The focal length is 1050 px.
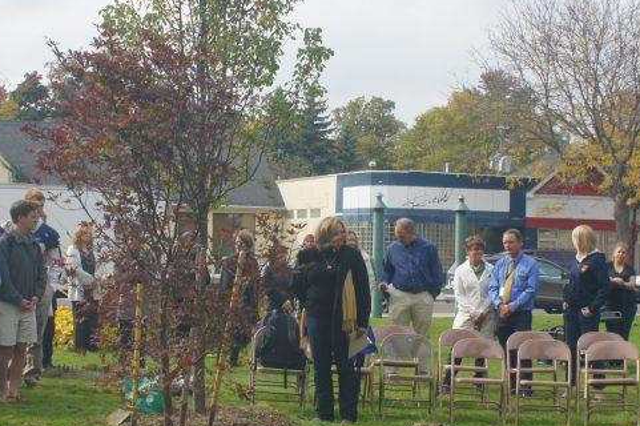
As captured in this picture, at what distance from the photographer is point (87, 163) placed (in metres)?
7.00

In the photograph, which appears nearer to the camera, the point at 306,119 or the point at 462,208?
the point at 306,119

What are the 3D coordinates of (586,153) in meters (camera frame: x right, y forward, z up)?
(10.26, 41.50, 2.26)

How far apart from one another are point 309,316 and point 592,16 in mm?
31955

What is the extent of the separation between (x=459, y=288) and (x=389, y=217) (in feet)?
108

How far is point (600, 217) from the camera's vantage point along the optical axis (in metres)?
50.6

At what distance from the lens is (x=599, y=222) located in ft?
166

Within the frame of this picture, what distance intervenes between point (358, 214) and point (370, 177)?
5.75 ft

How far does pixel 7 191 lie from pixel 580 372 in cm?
1577

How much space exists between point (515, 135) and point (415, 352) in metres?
32.3

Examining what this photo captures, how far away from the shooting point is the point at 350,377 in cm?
1026

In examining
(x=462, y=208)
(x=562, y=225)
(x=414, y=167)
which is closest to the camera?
(x=462, y=208)

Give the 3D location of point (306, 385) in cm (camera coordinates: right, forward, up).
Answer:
(-15, 1161, -191)

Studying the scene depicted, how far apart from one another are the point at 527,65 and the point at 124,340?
35.1 m

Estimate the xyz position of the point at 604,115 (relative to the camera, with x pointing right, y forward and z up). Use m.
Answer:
(10.75, 40.76, 3.68)

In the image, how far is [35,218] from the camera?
10638 mm

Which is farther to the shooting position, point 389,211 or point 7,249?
point 389,211

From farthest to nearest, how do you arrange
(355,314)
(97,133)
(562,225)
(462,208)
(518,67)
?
(562,225) > (518,67) > (462,208) > (355,314) > (97,133)

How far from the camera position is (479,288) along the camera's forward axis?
41.1ft

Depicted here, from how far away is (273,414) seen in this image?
997 cm

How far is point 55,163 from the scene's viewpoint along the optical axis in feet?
22.3

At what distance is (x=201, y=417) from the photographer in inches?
373

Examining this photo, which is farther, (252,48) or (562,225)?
(562,225)
